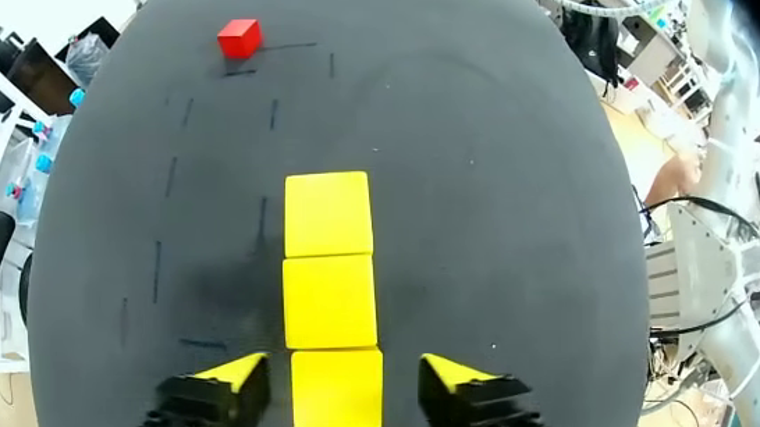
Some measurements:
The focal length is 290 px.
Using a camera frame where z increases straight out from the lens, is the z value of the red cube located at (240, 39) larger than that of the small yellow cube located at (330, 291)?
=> yes
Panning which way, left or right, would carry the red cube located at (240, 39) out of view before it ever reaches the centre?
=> right
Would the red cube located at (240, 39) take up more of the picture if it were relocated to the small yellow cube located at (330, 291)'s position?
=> yes
